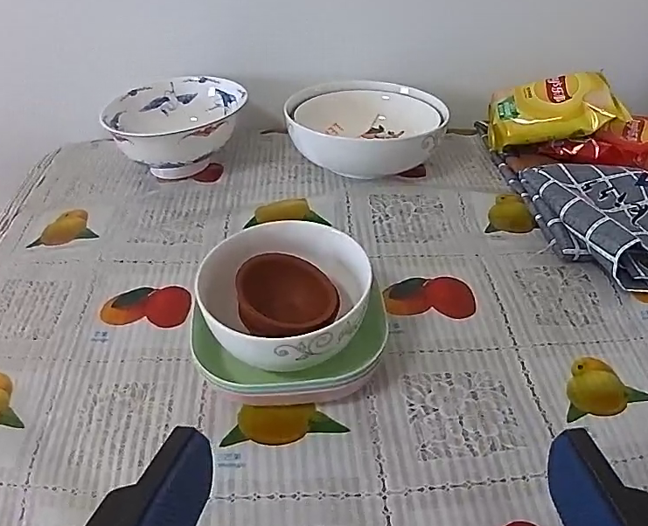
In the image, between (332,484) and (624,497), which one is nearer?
(624,497)

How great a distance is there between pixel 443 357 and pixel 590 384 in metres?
0.122

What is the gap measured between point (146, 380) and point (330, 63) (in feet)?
1.651

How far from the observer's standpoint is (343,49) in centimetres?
69.7

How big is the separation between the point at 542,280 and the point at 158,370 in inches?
13.80

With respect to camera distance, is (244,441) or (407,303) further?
(407,303)

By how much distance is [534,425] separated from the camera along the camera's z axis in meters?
0.350

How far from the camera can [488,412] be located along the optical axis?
1.191ft

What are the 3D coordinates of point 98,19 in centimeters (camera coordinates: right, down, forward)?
(-31.5, -33.5, 64.1)

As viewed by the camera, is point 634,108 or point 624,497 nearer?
point 624,497

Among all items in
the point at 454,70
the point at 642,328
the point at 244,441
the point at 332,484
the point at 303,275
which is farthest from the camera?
the point at 454,70

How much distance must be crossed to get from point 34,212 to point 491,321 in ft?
1.720

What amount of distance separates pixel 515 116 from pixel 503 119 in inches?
0.64

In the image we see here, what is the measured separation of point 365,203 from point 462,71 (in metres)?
0.297

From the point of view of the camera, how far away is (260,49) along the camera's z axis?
689mm

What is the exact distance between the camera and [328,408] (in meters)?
0.373

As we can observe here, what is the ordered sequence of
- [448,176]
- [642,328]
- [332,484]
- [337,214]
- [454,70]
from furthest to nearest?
[454,70] → [448,176] → [337,214] → [642,328] → [332,484]

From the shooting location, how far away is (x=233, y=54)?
69.0cm

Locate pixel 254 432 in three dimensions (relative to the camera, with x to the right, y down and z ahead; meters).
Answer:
(-0.050, 0.115, 0.355)

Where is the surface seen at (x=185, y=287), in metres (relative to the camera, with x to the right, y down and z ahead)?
(-0.125, 0.021, 0.475)

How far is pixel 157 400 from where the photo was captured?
377 mm

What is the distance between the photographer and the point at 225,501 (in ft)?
1.025

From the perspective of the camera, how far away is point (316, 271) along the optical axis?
1.295 ft
